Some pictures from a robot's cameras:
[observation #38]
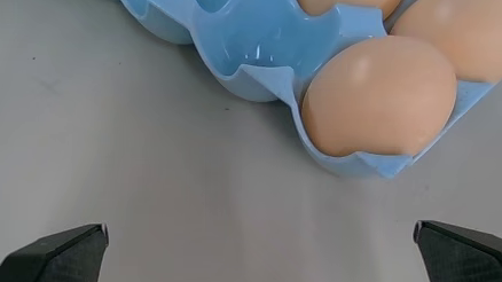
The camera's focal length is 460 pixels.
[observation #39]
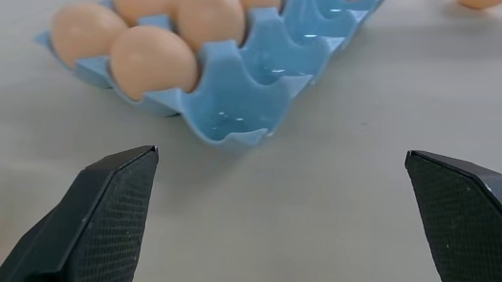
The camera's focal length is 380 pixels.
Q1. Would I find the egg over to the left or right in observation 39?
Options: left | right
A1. left

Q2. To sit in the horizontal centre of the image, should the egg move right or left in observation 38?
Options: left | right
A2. left

